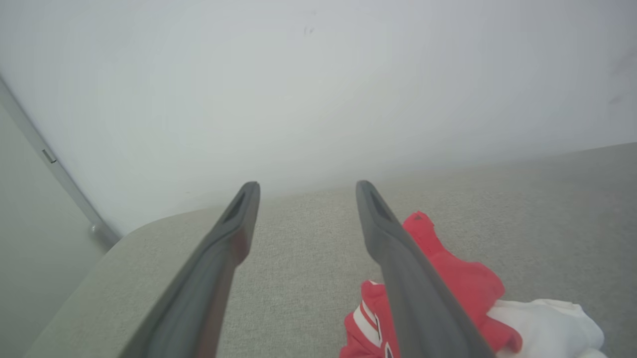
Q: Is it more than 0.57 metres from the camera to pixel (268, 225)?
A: No
